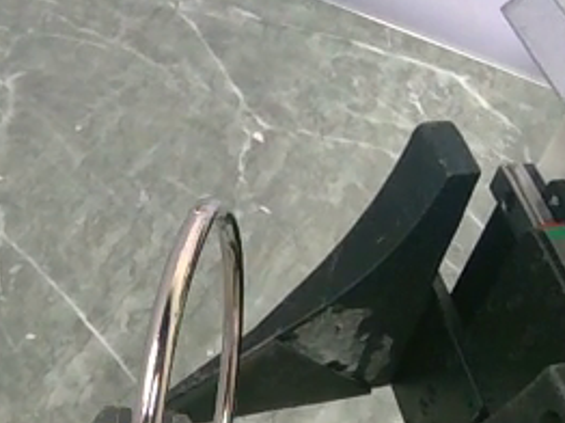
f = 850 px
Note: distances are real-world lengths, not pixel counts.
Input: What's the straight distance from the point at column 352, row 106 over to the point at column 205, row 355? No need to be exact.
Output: 0.27 meters
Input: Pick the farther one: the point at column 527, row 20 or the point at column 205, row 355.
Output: the point at column 205, row 355
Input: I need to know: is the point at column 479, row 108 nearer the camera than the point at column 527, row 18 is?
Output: no
